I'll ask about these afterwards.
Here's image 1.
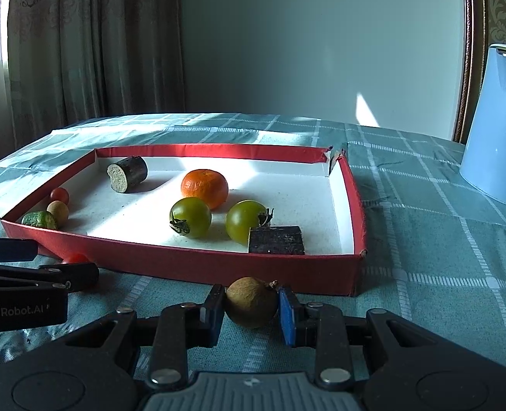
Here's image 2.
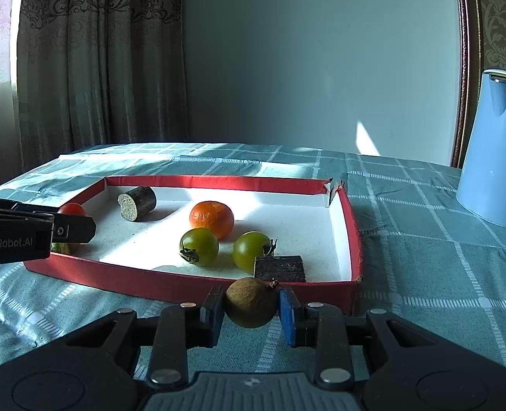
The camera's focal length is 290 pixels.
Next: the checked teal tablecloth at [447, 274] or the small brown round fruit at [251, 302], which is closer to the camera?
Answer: small brown round fruit
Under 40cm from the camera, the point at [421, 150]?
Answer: nope
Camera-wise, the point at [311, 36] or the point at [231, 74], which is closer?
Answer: point at [311, 36]
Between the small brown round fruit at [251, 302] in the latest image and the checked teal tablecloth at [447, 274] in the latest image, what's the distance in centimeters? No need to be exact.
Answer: 21
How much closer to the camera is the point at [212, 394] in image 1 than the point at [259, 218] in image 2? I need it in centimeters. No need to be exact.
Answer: 28
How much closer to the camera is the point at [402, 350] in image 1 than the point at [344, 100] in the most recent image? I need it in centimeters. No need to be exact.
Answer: 96
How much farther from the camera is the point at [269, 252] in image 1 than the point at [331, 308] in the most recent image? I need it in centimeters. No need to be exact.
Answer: 8
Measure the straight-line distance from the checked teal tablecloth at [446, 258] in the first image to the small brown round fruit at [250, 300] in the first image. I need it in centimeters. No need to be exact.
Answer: 18
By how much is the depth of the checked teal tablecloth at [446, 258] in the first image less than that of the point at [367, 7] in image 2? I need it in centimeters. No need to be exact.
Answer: 63
